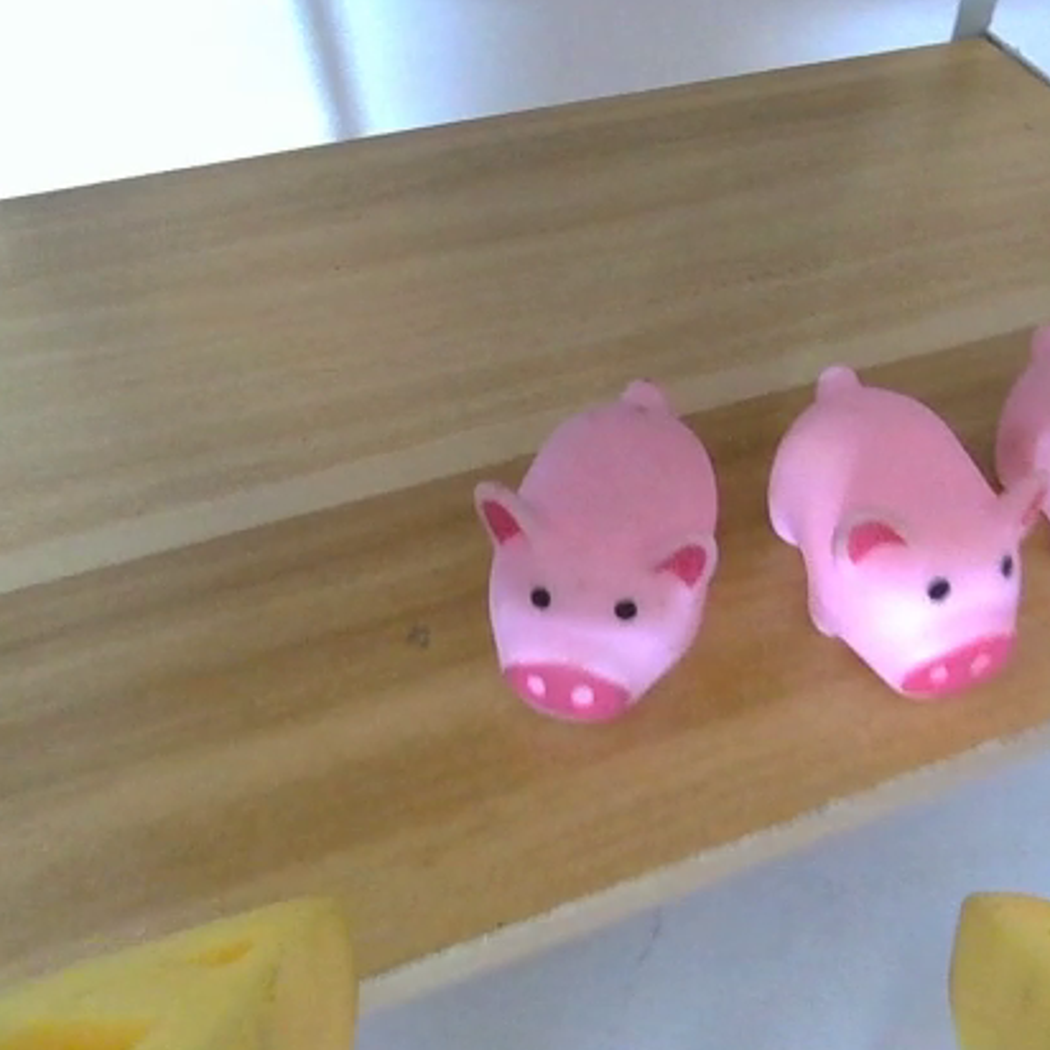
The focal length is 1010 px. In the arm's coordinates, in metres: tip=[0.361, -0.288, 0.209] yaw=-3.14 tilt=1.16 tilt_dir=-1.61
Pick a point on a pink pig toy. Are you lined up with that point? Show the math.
Pink pig toy: at (602, 539)
Spot straight below the gripper: (634, 1041)
Offset right in the picture ≈ -0.006 m
Offset up in the picture ≈ 0.055 m
Picture right, in the arm's axes = (cos(yaw), sin(yaw)) = (cos(-3.14), sin(-3.14)) = (-1.000, -0.002)
Picture up, in the arm's axes = (-sin(yaw), cos(yaw)) = (0.002, -1.000)
Move = offset right · picture right + offset up · picture up = -0.006 · (-1.000, -0.002) + 0.055 · (0.002, -1.000) = (0.006, -0.055) m
Goal = tip + move = (0.361, -0.288) + (0.006, -0.055) = (0.367, -0.343) m
Distance to move = √(0.006² + (-0.055)²) = 0.055 m
Lined up (within 0.02 m)? 0.055 ≥ 0.02, so no
